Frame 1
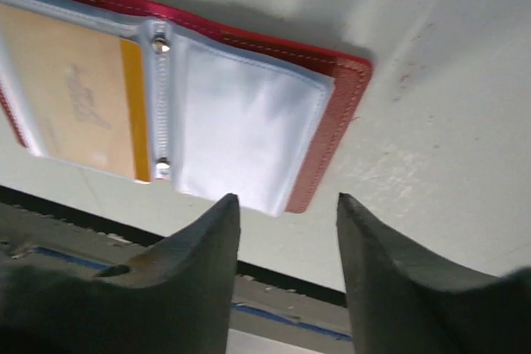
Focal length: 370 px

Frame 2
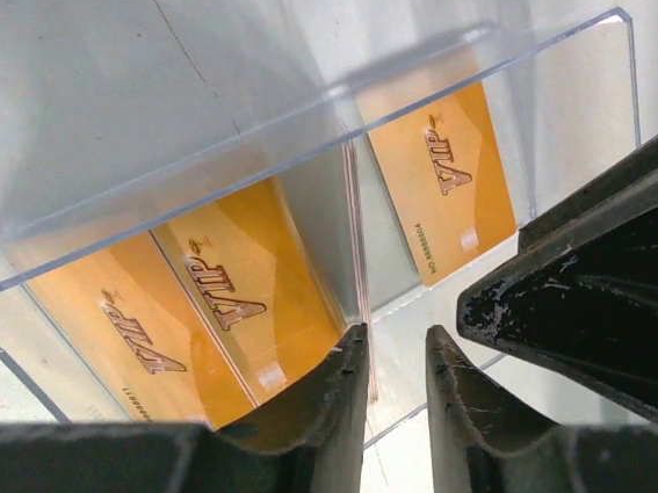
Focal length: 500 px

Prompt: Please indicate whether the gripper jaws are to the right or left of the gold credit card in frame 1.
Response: right

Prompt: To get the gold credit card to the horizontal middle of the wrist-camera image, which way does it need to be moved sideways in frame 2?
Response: left

